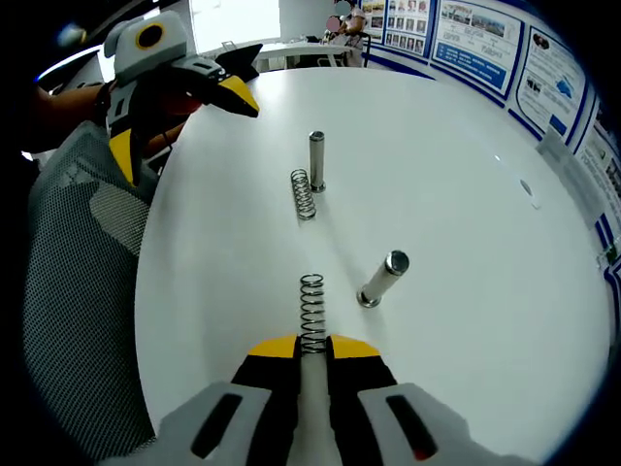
**Which has the lower depth value, the point at column 431, row 345 or the point at column 175, row 257?**
The point at column 431, row 345

**For this photo, is the point at column 192, row 362 or the point at column 363, row 179 closer to the camera?**
The point at column 192, row 362

**How far is the point at column 370, row 353 from where the picture was taken? A rough figure will do.**
8 centimeters

**Please compare the point at column 462, row 127 and the point at column 157, row 348 and say which is nearer to the camera.**
The point at column 157, row 348

**Please determine how far apart the point at column 370, row 353 and the point at column 363, row 179 are. A rough figure will do.**
16 centimeters

